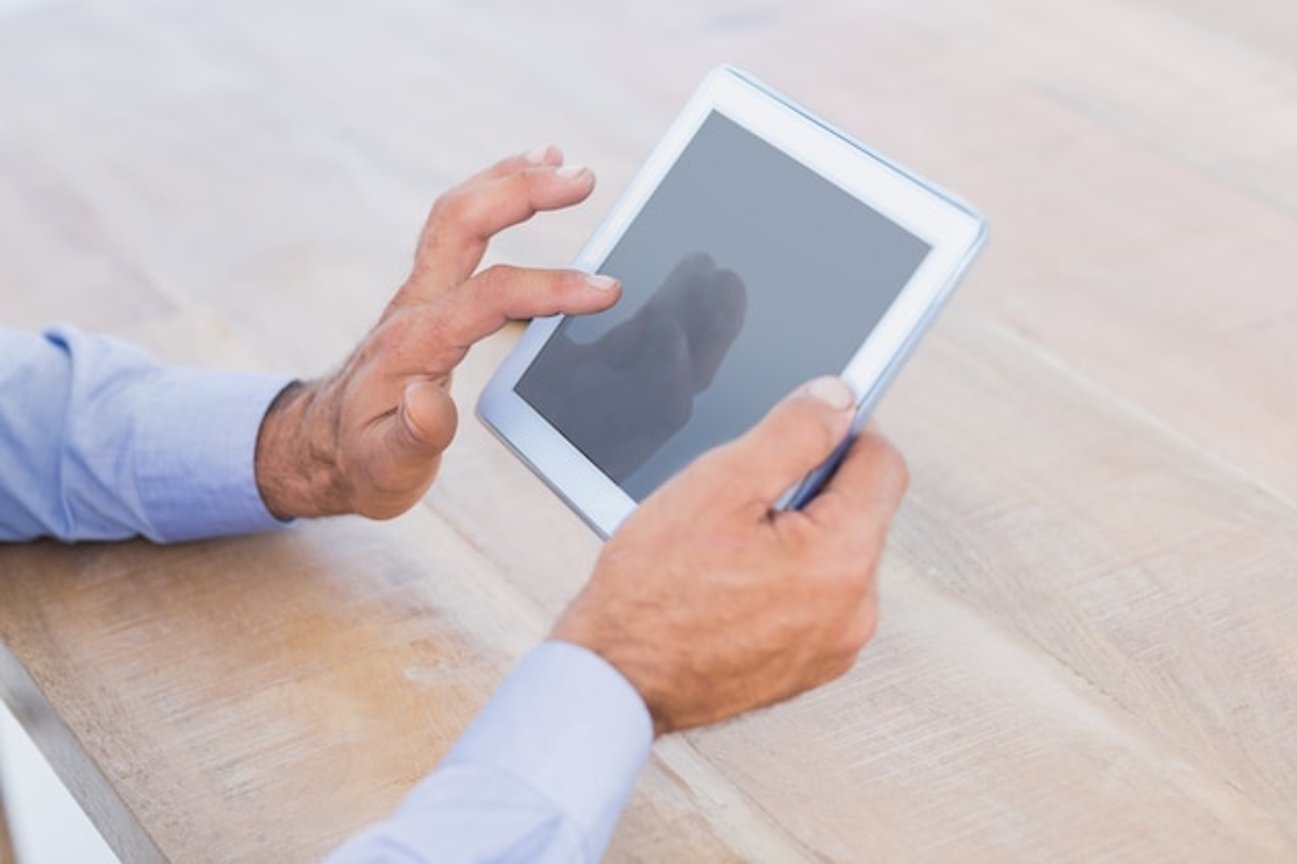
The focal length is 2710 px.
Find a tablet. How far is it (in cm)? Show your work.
Pixel: (730, 299)
Opposite edges: (523, 456), (896, 166)
Size in pixels = √((896 − 523)² + (456 − 166)²) = 472 px
Real size ≈ 20.0 cm
Distance = focal length × real size ÷ size in pixels = 2710 × 20.0 ÷ 472 = 114.8 cm
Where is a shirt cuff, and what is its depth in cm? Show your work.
Pixel: (204, 452)
Opposite edges: (191, 539), (214, 371)
Size in pixels = √((214 − 191)² + (539 − 371)²) = 170 px
Real size ≈ 8.0 cm
Distance = focal length × real size ÷ size in pixels = 2710 × 8.0 ÷ 170 = 127.5 cm
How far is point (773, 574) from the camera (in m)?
1.03
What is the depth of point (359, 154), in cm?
154.8
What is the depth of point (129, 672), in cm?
119.4
